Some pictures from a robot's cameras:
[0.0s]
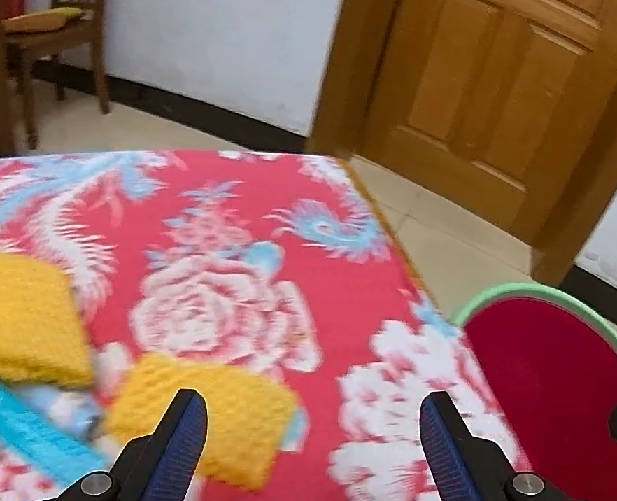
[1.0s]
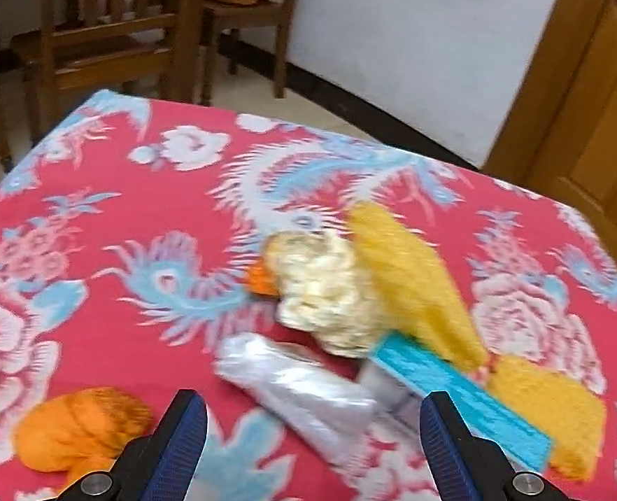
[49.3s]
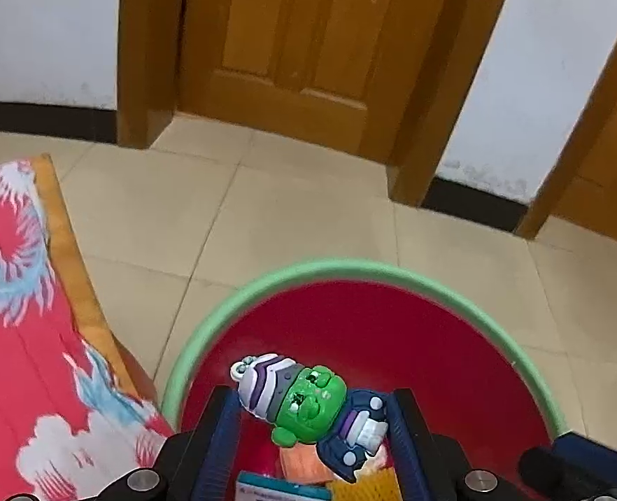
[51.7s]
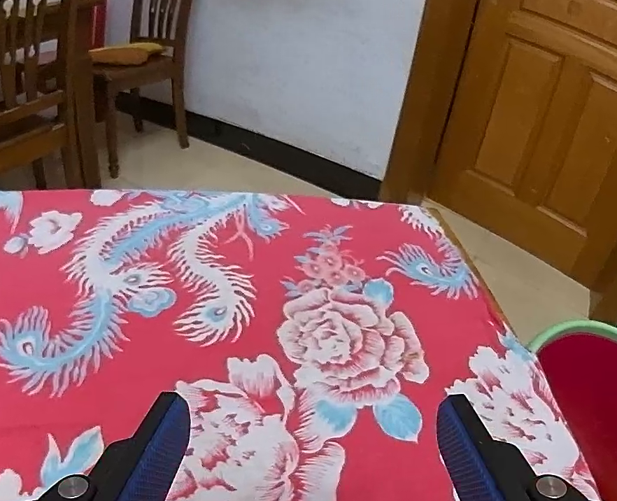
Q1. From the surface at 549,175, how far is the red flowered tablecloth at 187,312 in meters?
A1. ~1.48 metres

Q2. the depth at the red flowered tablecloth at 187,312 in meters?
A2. It's 0.32 metres away.

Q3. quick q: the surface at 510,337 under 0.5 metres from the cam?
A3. yes

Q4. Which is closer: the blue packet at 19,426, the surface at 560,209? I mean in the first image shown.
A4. Should be the blue packet at 19,426.

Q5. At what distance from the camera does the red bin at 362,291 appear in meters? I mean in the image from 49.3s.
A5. 0.30 metres.

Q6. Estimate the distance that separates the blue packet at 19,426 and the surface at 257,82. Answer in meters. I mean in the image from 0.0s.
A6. Straight line: 1.48 metres.

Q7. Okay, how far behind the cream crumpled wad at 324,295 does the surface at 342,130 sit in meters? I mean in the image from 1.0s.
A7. It's 1.50 metres farther away.

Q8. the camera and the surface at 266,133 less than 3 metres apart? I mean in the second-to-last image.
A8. yes

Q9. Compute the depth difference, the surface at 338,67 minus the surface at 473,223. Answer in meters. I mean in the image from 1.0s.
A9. 1.33 metres more distance.

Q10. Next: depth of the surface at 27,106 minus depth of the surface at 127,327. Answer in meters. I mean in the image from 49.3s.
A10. 0.37 metres.

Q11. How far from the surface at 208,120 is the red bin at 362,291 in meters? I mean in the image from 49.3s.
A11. Approximately 1.34 metres.

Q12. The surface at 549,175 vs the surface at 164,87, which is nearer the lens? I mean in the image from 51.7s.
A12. The surface at 549,175, I think.

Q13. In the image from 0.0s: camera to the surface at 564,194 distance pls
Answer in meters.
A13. It's 1.31 metres away.

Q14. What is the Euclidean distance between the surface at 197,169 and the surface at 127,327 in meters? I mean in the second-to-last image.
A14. roughly 0.59 metres

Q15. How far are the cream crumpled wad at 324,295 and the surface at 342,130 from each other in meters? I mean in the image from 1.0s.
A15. About 1.59 metres.

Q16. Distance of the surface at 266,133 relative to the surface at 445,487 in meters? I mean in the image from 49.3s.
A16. approx 1.49 metres

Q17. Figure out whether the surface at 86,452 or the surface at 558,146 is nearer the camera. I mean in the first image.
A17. That's the surface at 86,452.

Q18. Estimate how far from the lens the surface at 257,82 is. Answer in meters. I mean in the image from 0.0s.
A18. The depth is 1.45 metres.

